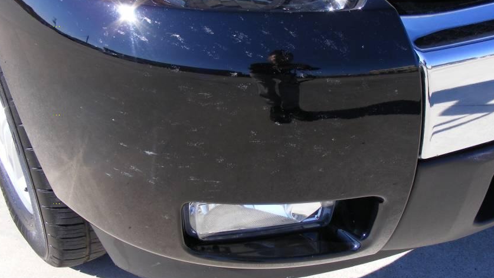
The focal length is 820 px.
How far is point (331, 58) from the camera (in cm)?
89.8
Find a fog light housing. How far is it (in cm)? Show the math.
Pixel: (254, 218)
Edge pixels: (185, 221), (331, 214)
Span in the image = √((331 - 185)² + (221 - 214)²) = 146 px
Physical span ≈ 18.4 cm
Depth = focal length · physical span / span in the image = 820 · 18.4 / 146 = 103.3 cm
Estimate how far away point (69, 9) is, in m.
0.918
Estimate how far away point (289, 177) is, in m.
0.932
